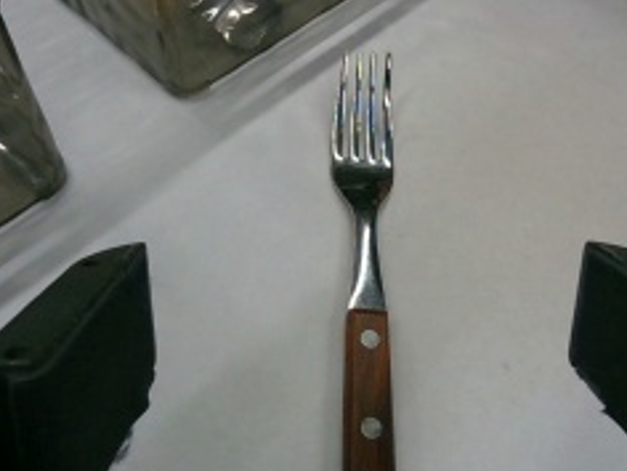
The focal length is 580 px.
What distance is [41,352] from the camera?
66mm

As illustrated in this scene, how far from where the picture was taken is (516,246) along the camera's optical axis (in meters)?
0.209

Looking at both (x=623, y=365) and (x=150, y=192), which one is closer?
(x=623, y=365)

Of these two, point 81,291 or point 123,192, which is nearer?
point 81,291

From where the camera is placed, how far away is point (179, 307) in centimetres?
18.8

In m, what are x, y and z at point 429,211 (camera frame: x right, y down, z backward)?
(0.043, -0.009, -0.214)

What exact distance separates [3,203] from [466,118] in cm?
17.6

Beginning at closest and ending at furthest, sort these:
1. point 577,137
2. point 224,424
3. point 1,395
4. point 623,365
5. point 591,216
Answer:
1. point 1,395
2. point 623,365
3. point 224,424
4. point 591,216
5. point 577,137

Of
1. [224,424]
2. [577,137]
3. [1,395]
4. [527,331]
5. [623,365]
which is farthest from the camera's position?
[577,137]

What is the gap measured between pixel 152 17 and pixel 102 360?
0.525 feet

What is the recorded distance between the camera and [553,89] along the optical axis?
25.1 centimetres

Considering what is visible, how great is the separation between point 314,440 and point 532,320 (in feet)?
0.275

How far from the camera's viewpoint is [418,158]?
226 mm

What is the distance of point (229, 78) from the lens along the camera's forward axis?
0.789 ft

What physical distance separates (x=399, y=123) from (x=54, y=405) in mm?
192

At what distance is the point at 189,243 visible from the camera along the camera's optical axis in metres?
0.200

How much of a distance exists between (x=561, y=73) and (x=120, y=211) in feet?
0.650

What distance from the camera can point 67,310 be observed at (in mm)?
75

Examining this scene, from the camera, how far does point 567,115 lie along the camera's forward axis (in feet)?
0.798

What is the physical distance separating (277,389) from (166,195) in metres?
0.082

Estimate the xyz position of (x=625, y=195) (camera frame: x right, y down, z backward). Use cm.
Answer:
(12.2, -1.6, -22.4)

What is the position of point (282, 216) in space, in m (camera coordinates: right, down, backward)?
(-0.011, -0.007, -0.208)

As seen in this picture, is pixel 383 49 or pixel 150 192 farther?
pixel 383 49
